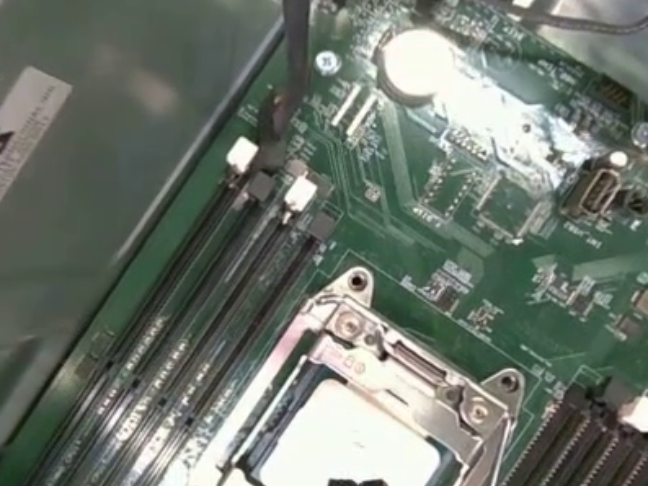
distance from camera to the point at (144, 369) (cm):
20
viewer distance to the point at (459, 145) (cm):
21
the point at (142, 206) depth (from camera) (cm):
19
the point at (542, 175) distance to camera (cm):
21
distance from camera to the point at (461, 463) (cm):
20
